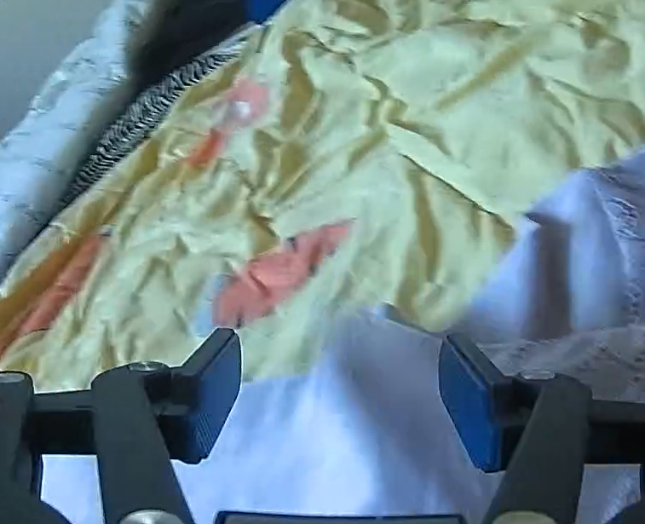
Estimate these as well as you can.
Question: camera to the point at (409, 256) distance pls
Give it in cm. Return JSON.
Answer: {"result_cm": 26.0}

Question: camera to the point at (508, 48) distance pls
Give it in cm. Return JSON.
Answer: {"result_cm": 31.3}

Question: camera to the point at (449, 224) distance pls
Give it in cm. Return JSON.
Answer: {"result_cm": 26.3}

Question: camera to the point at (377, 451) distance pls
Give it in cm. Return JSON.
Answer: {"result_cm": 18.0}

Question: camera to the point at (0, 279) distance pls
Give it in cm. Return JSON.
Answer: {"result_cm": 74.3}

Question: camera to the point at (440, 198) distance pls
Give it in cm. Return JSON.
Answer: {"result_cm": 27.6}

